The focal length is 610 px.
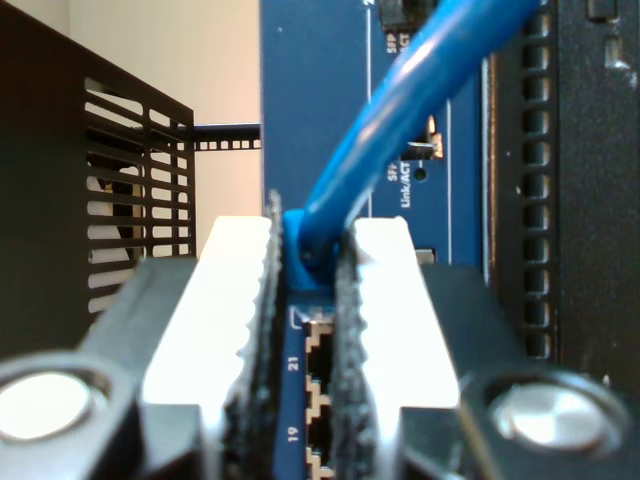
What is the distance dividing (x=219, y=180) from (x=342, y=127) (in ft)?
6.968

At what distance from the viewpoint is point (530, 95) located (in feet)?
0.366

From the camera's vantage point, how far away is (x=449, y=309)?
0.082 metres

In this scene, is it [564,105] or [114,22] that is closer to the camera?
[564,105]

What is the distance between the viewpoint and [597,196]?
0.354 feet

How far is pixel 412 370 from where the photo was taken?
0.069m

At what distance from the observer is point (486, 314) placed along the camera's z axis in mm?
81

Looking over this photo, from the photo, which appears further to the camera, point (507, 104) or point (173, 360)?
point (507, 104)

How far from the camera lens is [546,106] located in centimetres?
11.0

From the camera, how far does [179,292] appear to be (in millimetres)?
85

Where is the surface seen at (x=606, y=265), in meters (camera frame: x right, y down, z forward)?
(0.049, 0.005, 0.107)

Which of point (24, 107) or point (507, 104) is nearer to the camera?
point (507, 104)

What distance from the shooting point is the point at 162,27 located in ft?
7.443

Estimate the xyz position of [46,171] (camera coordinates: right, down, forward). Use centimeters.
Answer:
(-15.2, -3.6, 33.1)

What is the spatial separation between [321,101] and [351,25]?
1.6 cm

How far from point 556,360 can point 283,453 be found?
2.27 inches

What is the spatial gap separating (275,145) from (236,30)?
231.3 cm
